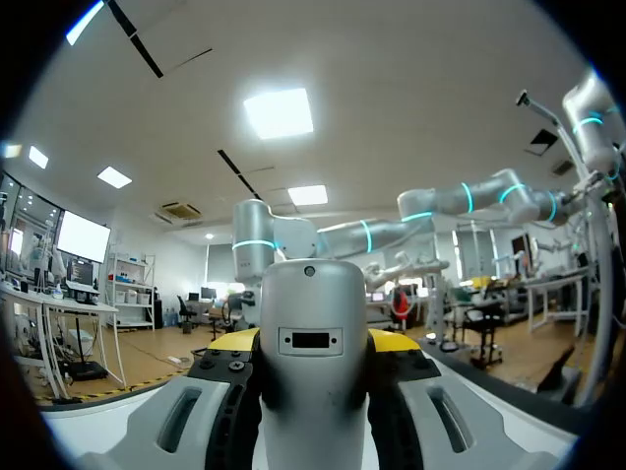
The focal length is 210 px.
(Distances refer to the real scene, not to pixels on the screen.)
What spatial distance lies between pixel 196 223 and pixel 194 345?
110.07 inches

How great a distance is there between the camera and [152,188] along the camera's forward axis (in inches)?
108.90

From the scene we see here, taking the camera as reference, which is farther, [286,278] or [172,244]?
[172,244]

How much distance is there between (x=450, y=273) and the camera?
3.909m

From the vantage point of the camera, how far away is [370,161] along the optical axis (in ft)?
8.729

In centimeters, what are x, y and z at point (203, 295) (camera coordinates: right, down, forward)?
(-303.4, 162.8, 501.4)

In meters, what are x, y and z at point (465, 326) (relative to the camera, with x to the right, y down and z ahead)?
(1.915, 1.142, 1.925)

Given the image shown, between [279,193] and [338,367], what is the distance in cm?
354.4

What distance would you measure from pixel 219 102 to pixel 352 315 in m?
2.228

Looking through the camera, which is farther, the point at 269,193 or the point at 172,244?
the point at 172,244

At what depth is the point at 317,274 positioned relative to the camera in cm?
8.2

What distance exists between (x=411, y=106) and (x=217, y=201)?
3445mm

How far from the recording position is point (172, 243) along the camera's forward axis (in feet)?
14.981

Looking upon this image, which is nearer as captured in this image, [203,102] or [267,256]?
[267,256]

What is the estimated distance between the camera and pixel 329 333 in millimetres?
74

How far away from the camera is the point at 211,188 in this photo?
310.7 cm

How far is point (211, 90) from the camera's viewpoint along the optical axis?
1.426 meters
